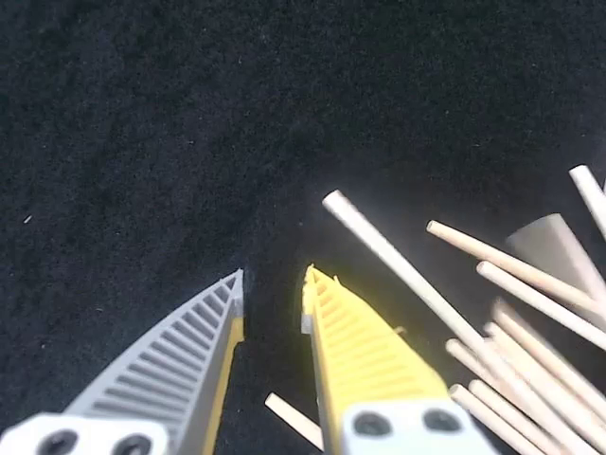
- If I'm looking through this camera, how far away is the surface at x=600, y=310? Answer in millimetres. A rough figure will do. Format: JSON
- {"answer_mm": 152}
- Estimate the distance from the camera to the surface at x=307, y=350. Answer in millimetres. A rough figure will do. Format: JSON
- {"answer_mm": 157}
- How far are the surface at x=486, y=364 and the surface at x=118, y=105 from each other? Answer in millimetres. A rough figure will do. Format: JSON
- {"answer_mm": 162}
